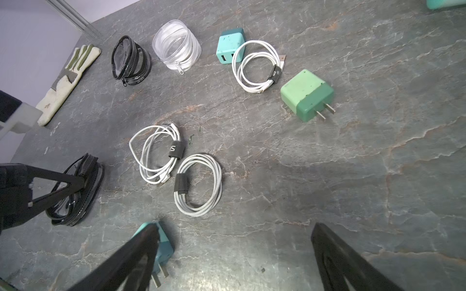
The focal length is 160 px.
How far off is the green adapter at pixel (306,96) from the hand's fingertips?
15.7 centimeters
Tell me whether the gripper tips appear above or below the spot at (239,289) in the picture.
Above
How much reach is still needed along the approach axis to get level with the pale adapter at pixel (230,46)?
23.3 centimeters
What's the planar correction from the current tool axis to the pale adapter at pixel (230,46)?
Left 0.8 centimeters / up 9.8 centimeters
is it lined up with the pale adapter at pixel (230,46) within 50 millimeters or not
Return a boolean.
False
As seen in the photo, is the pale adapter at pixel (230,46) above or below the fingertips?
Above
